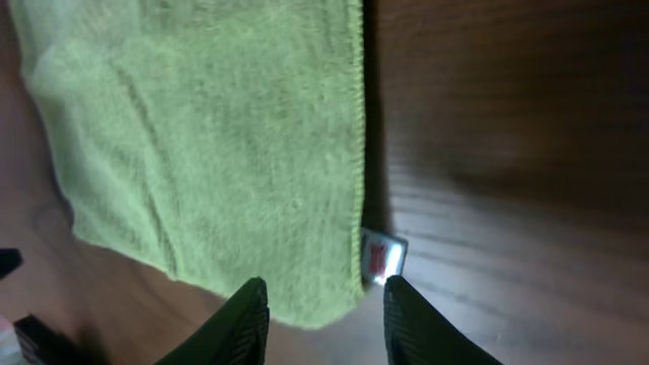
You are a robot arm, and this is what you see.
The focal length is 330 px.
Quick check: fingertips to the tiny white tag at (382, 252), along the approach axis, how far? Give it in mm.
43 mm
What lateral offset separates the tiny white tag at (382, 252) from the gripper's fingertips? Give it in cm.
right by 2.6 cm
